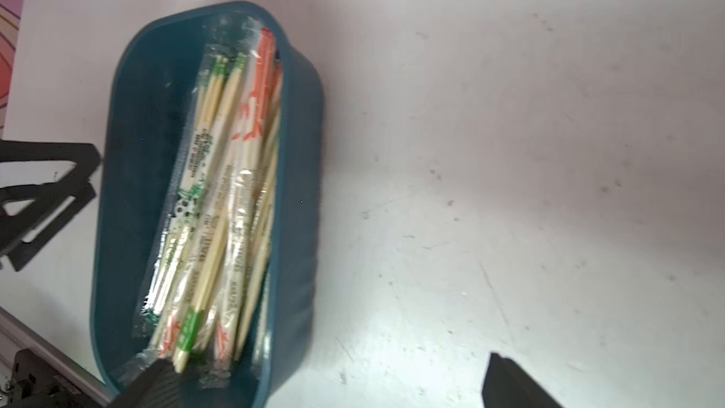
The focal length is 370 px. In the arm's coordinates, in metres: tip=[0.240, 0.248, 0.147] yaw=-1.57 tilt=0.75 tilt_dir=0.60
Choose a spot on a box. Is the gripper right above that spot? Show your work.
Box: at (133, 182)
Where the gripper would land: (452, 293)
Gap right in the image ≈ -0.242 m
Gap up in the image ≈ 0.066 m
Image right, in the arm's axes = (cos(yaw), sin(yaw)) = (cos(-1.57), sin(-1.57)) = (0.001, -1.000)
Image up, in the arm's axes = (-sin(yaw), cos(yaw)) = (1.000, 0.001)
Move = gap right × image right + gap up × image up = -0.242 × (0.001, -1.000) + 0.066 × (1.000, 0.001) = (0.066, 0.242) m
New position = tip + move = (0.240, 0.248) + (0.066, 0.242) = (0.306, 0.490) m
Distance to move = √(0.066² + 0.242²) = 0.251 m
Lined up (within 0.02 m)? 0.251 ≥ 0.02, so no
